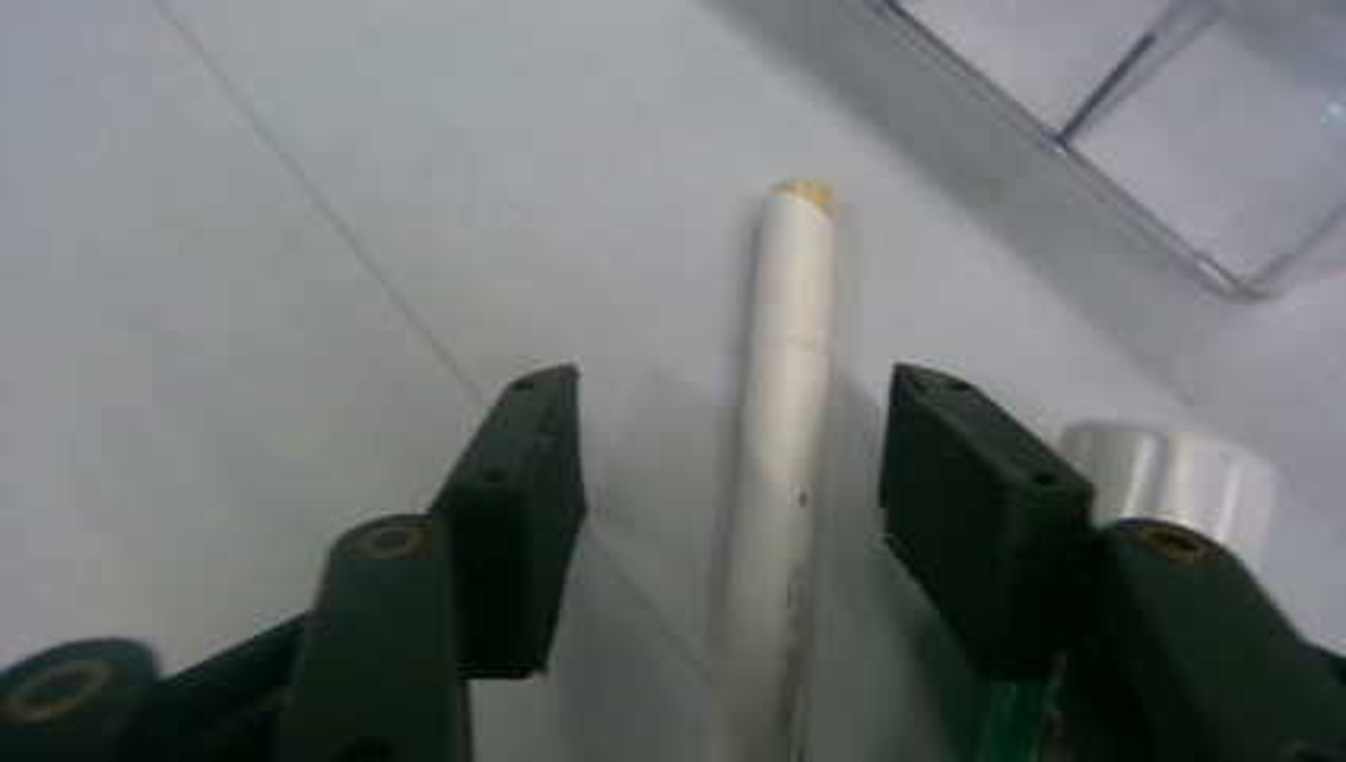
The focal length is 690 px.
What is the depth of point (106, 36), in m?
0.143
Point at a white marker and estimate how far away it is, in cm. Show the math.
Location: (792, 293)
Edges: (737, 468), (813, 474)
Size in pixels = √((813 - 737)² + (474 - 468)²) = 76 px
True size ≈ 1.2 cm
Depth = focal length × true size / size in pixels = 690 × 1.2 / 76 = 10.9 cm
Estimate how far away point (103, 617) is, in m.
0.117
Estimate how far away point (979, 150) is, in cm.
12.3
